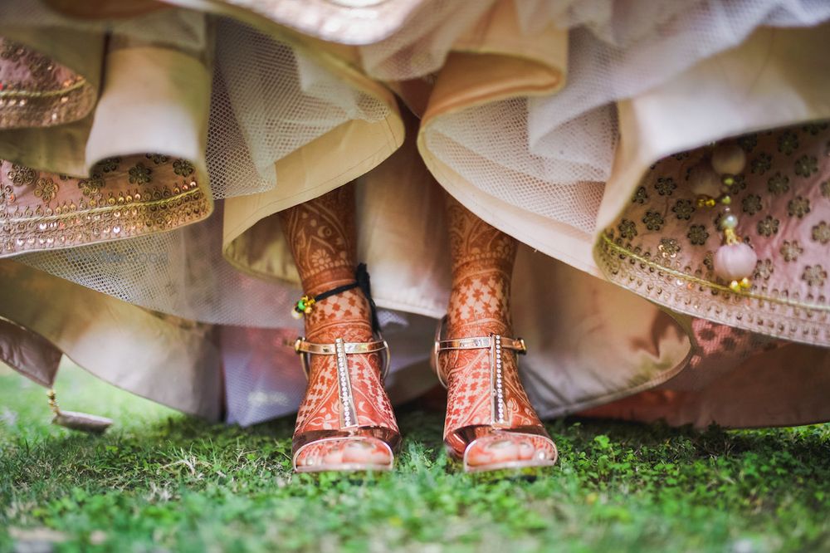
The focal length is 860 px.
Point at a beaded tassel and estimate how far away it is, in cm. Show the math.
Position in the image: (715, 193)
Opposite edges: (715, 147), (739, 290)
Size in pixels = √((739 − 715)² + (290 − 147)²) = 145 px
Physical size ≈ 12.3 cm
Distance = focal length × physical size / size in pixels = 860 × 12.3 / 145 = 73.0 cm
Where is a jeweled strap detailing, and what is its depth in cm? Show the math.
Position in the image: (343, 368)
Opposite edges: (328, 344), (358, 425)
Size in pixels = √((358 − 328)² + (425 − 344)²) = 86 px
Physical size ≈ 8.1 cm
Distance = focal length × physical size / size in pixels = 860 × 8.1 / 86 = 81.0 cm
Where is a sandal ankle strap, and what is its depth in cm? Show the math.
Position in the image: (346, 349)
Opposite edges: (294, 349), (388, 352)
Size in pixels = √((388 − 294)² + (352 − 349)²) = 94 px
Physical size ≈ 9.1 cm
Distance = focal length × physical size / size in pixels = 860 × 9.1 / 94 = 83.3 cm
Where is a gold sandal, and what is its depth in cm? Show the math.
Position in the image: (502, 415)
Opposite edges: (444, 319), (515, 468)
Size in pixels = √((515 − 444)² + (468 − 319)²) = 165 px
Physical size ≈ 14.9 cm
Distance = focal length × physical size / size in pixels = 860 × 14.9 / 165 = 77.7 cm
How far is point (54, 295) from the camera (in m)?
0.92
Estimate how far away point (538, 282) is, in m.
0.98
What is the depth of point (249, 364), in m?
1.05
